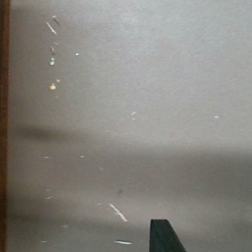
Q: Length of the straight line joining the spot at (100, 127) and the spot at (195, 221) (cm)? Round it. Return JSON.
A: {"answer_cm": 9}
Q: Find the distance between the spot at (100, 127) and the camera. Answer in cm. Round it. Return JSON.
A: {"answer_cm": 26}
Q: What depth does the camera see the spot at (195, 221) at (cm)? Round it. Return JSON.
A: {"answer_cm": 26}
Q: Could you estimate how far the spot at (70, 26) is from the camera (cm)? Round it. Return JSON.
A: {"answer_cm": 25}
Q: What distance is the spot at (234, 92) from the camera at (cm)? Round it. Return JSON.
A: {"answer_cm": 24}
